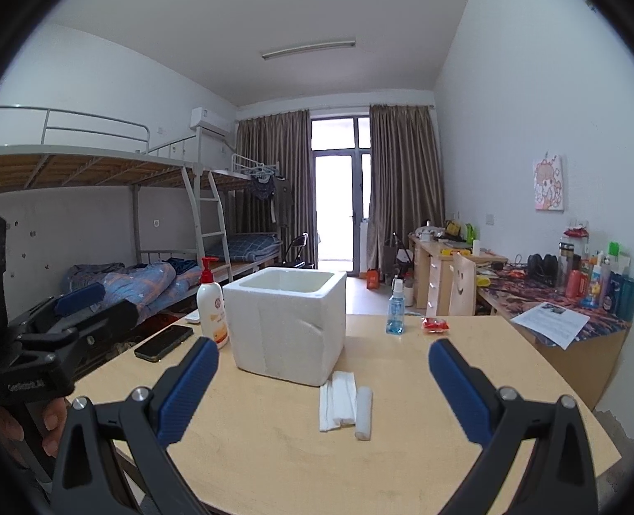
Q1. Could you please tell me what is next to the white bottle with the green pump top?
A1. The white bottle's pump top is actually red, and it stands beside a white open-topped box.

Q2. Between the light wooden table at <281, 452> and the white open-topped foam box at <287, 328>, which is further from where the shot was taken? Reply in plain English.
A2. The farther one is the white open-topped foam box.

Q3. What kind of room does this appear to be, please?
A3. It appears to be a dormitory-style room with bunk beds and desks.

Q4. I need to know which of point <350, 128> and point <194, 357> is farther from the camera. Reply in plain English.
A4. The farther one is point <350, 128>.

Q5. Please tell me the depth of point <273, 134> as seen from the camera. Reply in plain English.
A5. Estimated at 150.1 inches.

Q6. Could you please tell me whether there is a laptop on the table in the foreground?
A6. No, there isn't.

